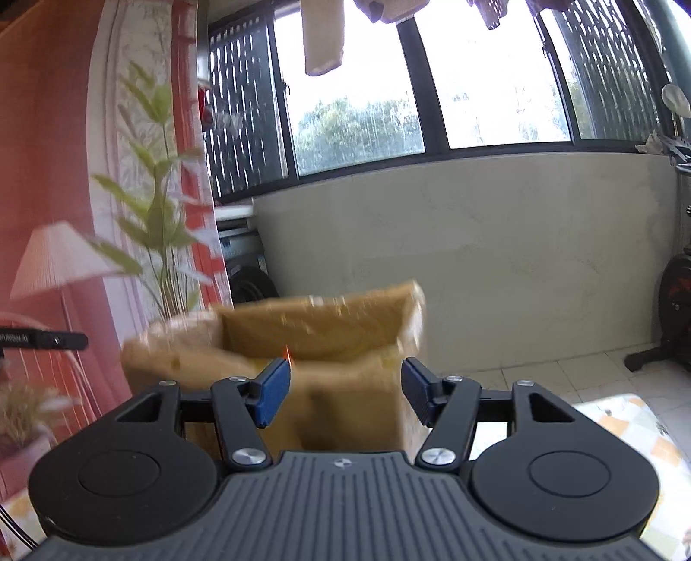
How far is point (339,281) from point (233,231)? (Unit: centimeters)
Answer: Roughly 54.4 cm.
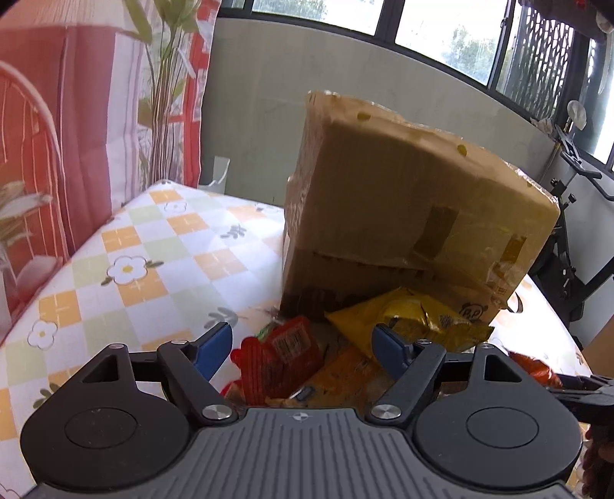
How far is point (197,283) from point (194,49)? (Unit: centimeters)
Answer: Roughly 57.1 cm.
